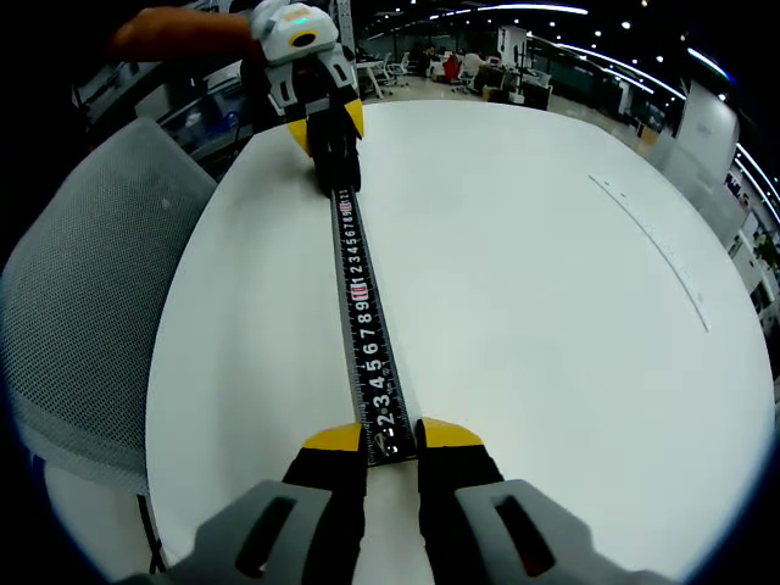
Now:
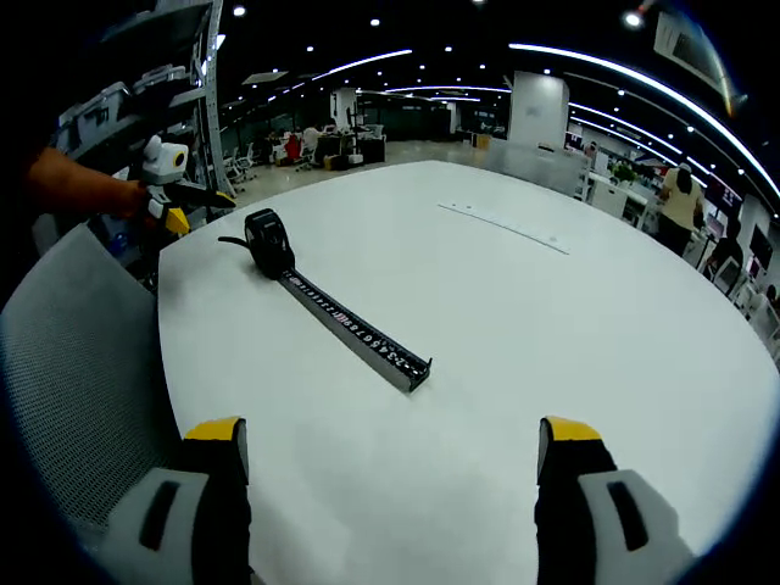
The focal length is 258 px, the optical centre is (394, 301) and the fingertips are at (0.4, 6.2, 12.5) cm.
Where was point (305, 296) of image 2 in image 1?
[340, 234]
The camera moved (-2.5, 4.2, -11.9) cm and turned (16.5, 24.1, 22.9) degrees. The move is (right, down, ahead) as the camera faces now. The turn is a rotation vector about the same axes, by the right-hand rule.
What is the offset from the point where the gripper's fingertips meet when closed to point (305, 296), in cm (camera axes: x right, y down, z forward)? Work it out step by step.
Match in image 1: (340, 234)
Lens distortion: small
Corrected for the turn = (340, 234) rotated by (-16.5, -24.1, -22.9) degrees = (200, 359)
Shift in x = 200 − 305 = -105 px
Pixels from centre = 200 − 394 = -194 px
Depth = (focal length × move right − pixels from centre × move ahead) ÷ shift = (258 × (-2.5) − (-194) × (-11.9)) ÷ (-105) = (-645 − 2308.6) ÷ (-105) = -2953.6 ÷ (-105) = 28.1 cm
Right of the camera ≈ -10.1 cm
Down from the camera ≈ -0.5 cm
From the fingertips = (right, down, depth) − fingertips = (-10.1, -0.5, 28.1) − (0.4, 6.2, 12.5) = (-10.5, -6.7, 15.6) cm
Between the fingers? no
